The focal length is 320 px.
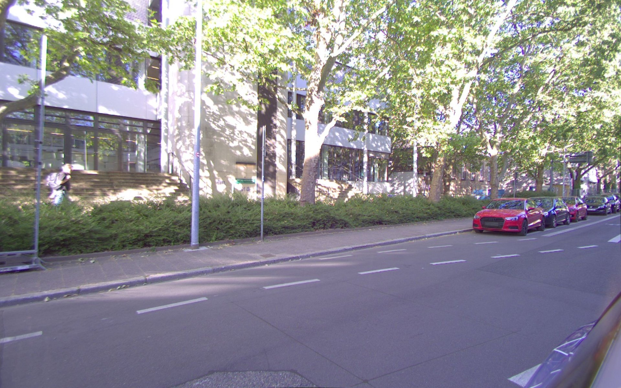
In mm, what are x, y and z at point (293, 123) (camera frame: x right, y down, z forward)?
(-835, -4277, 21458)

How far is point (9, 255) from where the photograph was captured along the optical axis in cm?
560

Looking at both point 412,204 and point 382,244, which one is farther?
point 412,204

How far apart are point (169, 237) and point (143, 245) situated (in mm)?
592

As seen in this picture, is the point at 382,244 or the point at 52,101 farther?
the point at 52,101

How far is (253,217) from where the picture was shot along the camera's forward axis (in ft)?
31.7

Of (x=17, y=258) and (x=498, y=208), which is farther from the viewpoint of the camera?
(x=498, y=208)

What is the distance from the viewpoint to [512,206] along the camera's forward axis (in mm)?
12947

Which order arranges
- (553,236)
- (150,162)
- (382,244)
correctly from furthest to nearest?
1. (150,162)
2. (553,236)
3. (382,244)

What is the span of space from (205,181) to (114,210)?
345 inches

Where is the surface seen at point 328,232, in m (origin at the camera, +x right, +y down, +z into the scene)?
(0.76, 1.38, 10.98)

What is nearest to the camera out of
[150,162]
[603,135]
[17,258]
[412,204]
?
[17,258]

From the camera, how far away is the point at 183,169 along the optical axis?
651 inches

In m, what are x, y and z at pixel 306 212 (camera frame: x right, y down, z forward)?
(0.00, 0.72, 10.90)

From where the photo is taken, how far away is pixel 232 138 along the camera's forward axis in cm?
1754

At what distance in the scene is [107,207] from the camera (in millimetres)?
8057

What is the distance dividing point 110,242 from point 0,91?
14042 millimetres

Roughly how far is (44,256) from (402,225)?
38.7 feet

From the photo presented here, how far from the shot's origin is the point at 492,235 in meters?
11.6

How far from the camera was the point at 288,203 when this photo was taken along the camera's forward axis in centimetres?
1114

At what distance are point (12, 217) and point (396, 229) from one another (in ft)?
36.8

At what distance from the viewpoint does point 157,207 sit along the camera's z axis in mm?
9130

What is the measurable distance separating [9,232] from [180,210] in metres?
3.79
